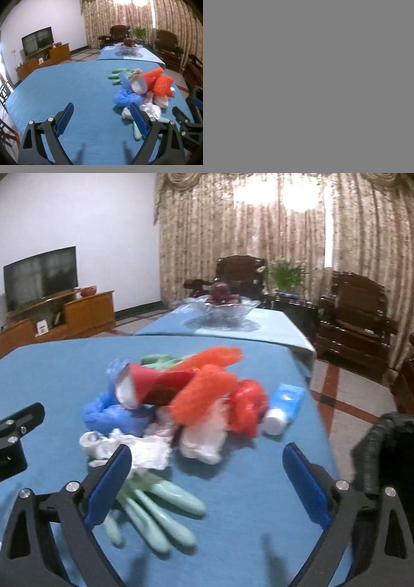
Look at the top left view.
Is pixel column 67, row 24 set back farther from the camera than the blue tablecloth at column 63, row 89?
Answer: Yes
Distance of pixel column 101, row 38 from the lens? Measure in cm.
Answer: 213.7 cm
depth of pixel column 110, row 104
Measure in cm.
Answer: 23.8 cm
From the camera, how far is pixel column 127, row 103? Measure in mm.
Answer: 187 mm
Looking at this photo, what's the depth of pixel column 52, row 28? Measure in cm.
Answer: 188.3 cm
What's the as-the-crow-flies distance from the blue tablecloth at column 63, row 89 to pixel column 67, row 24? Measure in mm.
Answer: 3423 mm
